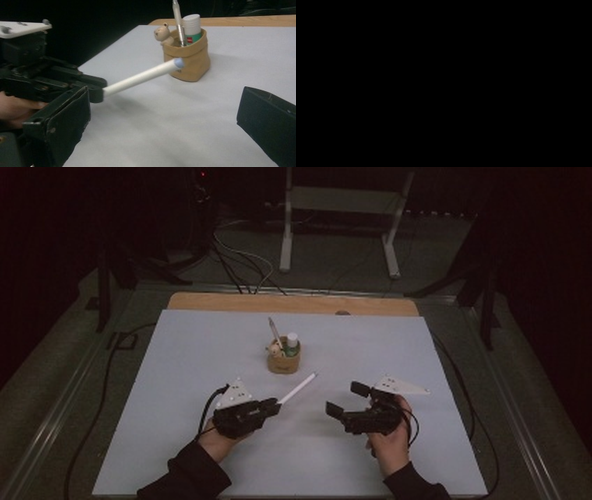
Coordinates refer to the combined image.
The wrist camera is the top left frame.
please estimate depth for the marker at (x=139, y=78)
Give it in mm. 177 mm
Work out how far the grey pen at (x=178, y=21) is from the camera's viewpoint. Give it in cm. 27.8 cm
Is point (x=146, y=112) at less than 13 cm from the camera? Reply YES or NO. NO
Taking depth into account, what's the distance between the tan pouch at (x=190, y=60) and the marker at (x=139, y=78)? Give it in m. 0.111 m
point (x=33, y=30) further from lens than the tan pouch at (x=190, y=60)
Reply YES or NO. NO
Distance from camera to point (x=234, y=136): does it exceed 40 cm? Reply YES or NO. NO
